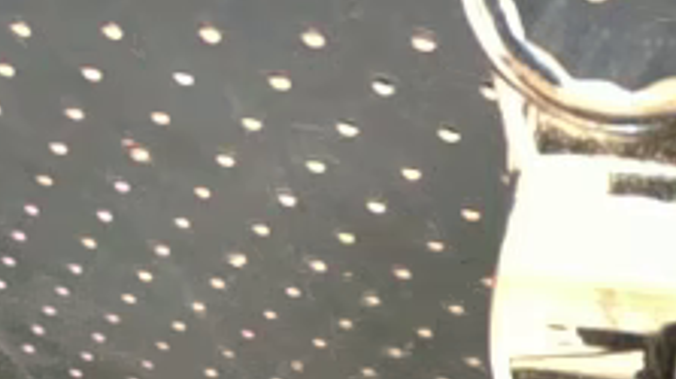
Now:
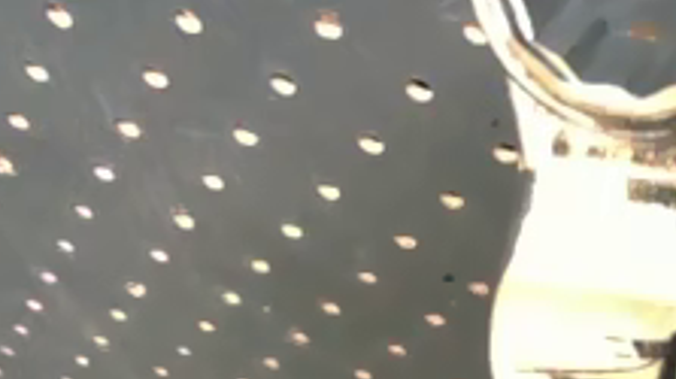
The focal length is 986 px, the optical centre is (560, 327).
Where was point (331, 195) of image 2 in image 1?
[413, 176]
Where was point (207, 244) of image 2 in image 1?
[304, 219]
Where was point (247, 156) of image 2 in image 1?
[346, 144]
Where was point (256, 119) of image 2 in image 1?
[357, 115]
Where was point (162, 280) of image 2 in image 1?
[260, 251]
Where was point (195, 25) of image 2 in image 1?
[318, 41]
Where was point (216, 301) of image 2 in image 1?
[305, 269]
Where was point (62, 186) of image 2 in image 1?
[187, 171]
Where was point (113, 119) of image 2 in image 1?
[239, 116]
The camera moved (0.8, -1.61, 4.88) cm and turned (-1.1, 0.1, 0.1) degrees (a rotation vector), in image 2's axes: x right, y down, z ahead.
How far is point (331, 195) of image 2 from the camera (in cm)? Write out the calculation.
Match in image 1: (413, 176)
Lens distortion: small
Without the rotation = (413, 176) rotated by (1.1, -0.1, -0.1) degrees = (410, 157)
Disparity in x = 410 − 331 = 79 px
Pixels from centre = 410 − 560 = -150 px
Depth = (focal length × move right − pixels from centre × move ahead) ÷ disparity = (986 × 0.8 − (-150) × 4.88) ÷ 79 = (788.8 − (-732)) ÷ 79 = 1520.8 ÷ 79 = 19.3 cm
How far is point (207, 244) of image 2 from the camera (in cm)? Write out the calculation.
Match in image 1: (304, 219)
Lens distortion: small
Without the rotation = (304, 219) rotated by (1.1, -0.1, -0.1) degrees = (301, 200)
Disparity in x = 301 − 207 = 94 px
Pixels from centre = 301 − 560 = -259 px
Depth = (focal length × move right − pixels from centre × move ahead) ÷ disparity = (986 × 0.8 − (-259) × 4.88) ÷ 94 = (788.8 − (-1263.92)) ÷ 94 = 2052.72 ÷ 94 = 21.8 cm
